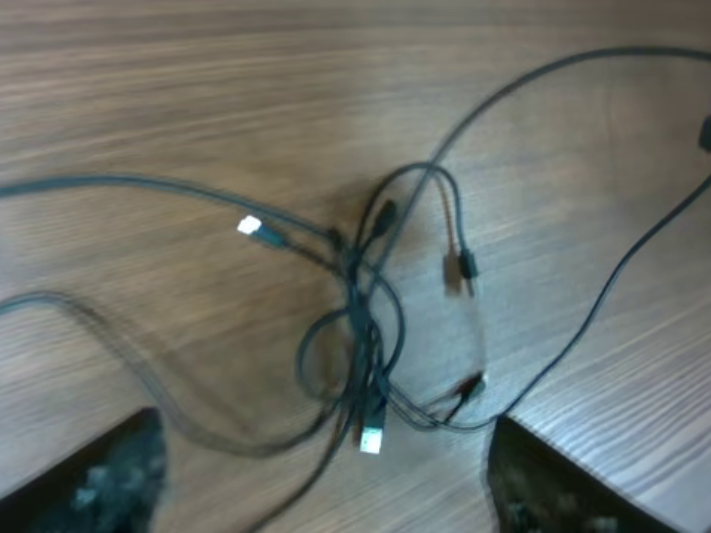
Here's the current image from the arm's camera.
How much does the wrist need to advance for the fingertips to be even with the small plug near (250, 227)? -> About 177 mm
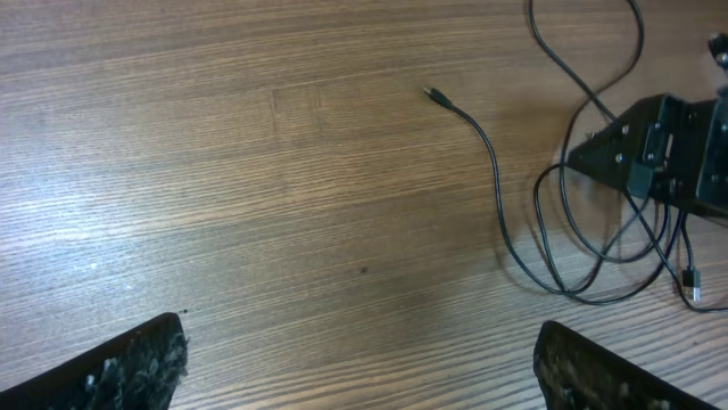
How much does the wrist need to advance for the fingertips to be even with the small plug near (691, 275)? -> About 219 mm
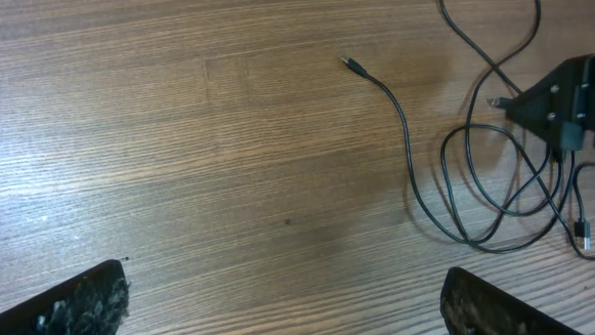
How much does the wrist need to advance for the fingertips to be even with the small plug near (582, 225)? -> About 219 mm
